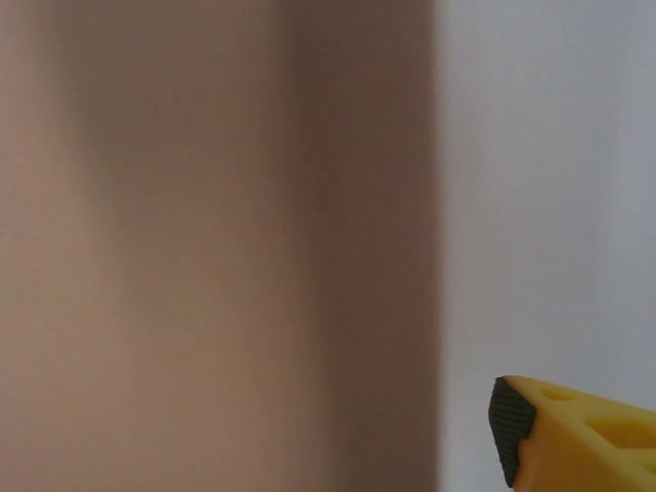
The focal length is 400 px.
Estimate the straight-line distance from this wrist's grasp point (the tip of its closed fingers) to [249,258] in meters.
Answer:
0.055

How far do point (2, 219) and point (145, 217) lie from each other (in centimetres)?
3.5

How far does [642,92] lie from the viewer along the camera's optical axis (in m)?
0.144

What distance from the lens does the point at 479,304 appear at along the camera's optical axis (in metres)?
0.159

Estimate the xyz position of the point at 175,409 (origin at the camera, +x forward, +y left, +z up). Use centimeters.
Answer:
(13.9, 5.4, -5.7)

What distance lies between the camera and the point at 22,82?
0.100m

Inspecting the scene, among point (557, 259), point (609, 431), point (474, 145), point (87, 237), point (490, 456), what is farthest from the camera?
point (490, 456)

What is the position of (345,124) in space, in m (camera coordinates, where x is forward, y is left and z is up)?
(0.124, -0.005, 0.038)

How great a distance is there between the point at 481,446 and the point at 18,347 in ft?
0.613

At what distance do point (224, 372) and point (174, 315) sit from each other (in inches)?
1.10

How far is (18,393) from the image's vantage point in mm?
123

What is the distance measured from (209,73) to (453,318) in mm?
122

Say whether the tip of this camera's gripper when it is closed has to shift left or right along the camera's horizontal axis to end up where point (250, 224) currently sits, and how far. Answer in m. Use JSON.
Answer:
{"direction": "left", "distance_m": 0.026}

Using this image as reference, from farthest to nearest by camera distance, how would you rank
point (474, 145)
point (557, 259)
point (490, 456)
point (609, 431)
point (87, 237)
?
1. point (490, 456)
2. point (557, 259)
3. point (474, 145)
4. point (87, 237)
5. point (609, 431)

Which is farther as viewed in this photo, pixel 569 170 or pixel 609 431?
pixel 569 170

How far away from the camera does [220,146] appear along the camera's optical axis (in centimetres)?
11.8

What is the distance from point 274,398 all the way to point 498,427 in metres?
0.083

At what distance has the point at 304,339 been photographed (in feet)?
0.473

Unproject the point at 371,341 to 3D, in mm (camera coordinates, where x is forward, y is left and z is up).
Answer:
(151, -16, -36)

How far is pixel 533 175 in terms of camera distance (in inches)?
5.74

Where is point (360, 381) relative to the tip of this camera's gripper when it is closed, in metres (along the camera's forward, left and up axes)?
(0.062, -0.011, -0.018)

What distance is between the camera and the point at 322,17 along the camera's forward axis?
0.372 feet

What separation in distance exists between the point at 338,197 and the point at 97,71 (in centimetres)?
7.6

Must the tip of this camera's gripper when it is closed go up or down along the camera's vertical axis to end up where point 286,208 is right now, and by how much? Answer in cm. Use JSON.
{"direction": "up", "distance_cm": 4.7}

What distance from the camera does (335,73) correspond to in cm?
11.9

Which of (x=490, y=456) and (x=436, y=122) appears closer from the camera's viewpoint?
(x=436, y=122)

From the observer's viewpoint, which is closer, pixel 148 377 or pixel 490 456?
pixel 148 377
